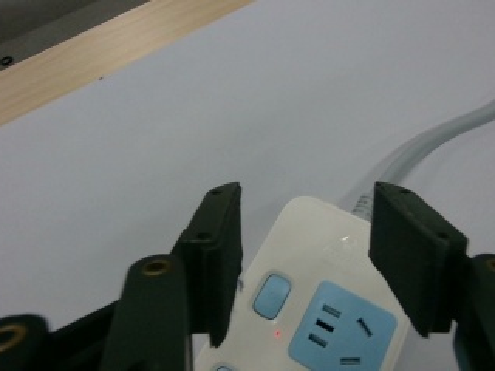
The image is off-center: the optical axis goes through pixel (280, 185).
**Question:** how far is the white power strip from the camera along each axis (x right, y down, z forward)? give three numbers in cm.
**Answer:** (2.1, 5.1, 14.0)

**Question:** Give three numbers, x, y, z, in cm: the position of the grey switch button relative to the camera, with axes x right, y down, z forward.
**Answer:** (-0.3, 4.7, 14.3)

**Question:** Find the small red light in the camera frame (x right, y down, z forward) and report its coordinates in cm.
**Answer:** (-0.1, 6.0, 13.7)

